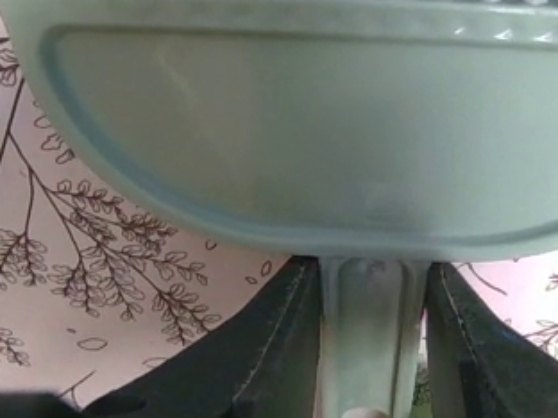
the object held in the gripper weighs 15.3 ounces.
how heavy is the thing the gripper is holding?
15.3 ounces

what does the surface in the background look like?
it's a pale pinkish surface printed with dark leafy branches.

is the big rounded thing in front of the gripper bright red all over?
no, it's a pale mint green, not red.

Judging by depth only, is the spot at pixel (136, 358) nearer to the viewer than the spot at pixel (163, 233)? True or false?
false

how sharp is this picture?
it's a bit soft and grainy, without much crisp detail.

